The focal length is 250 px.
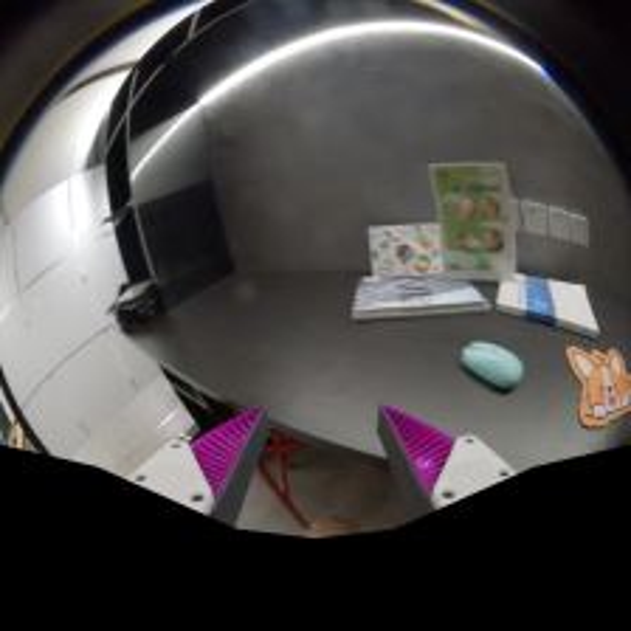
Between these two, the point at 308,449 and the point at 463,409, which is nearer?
the point at 463,409

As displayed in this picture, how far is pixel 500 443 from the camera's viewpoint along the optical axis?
0.189 meters

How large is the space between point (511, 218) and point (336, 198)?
0.537m

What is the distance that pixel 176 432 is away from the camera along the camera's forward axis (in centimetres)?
151.4

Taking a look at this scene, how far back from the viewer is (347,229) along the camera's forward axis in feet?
2.515

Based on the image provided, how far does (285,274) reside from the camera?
925mm

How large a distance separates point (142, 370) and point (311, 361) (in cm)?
206.0

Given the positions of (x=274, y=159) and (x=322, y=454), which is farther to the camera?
(x=322, y=454)

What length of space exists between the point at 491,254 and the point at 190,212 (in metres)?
1.090

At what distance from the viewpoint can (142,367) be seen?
1.735 meters

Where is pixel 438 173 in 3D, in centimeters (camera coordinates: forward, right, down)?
(48.7, 30.7, -35.6)

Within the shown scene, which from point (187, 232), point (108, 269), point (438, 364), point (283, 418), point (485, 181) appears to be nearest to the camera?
point (283, 418)

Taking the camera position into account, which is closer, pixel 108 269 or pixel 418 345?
pixel 418 345

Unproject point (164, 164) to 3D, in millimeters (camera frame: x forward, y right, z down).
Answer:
(725, -626, -621)

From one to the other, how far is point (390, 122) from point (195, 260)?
2.924 feet

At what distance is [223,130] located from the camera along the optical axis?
0.791 meters

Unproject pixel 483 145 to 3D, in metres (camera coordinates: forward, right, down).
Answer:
(0.422, 0.461, -0.468)

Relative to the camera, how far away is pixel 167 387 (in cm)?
185.4

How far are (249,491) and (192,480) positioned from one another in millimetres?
1323

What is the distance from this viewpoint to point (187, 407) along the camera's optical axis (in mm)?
1336

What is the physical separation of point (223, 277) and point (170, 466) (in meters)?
1.087

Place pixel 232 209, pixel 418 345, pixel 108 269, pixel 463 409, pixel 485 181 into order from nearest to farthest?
pixel 463 409, pixel 418 345, pixel 485 181, pixel 232 209, pixel 108 269

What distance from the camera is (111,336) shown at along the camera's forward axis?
1.472 m
